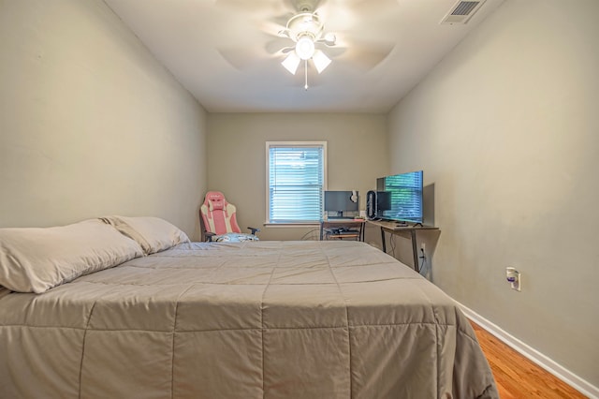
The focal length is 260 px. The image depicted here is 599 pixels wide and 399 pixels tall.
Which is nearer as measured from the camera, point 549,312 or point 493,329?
point 549,312

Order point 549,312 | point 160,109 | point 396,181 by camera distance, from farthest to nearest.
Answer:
point 396,181
point 160,109
point 549,312

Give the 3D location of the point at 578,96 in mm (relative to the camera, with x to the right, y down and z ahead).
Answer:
(1566, -580, 1456)

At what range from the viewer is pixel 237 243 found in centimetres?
235

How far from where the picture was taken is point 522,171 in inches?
71.6

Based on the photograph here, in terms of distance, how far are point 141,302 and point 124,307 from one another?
7 centimetres

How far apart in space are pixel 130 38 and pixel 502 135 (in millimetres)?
3177

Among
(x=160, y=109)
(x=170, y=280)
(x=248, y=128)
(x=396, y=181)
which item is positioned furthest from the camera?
(x=248, y=128)

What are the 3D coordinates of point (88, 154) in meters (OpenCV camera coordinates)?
(-1.48, -0.32, 1.82)

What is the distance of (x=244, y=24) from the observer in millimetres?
2178

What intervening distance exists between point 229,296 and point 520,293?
203 cm

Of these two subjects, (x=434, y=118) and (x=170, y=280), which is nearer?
(x=170, y=280)

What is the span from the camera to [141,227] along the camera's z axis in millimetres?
1940

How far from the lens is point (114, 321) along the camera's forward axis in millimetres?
1005

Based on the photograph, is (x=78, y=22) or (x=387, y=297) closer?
(x=387, y=297)

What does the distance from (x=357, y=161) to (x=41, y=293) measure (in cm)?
406

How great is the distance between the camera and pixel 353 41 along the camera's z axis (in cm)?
240

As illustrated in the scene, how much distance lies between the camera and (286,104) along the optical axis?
3.96m

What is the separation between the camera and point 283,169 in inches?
174

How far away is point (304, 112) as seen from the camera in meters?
4.32

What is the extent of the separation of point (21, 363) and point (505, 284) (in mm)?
2795

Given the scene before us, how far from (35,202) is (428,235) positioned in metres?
3.47

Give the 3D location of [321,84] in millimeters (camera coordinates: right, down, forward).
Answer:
(279, -1456, 3299)
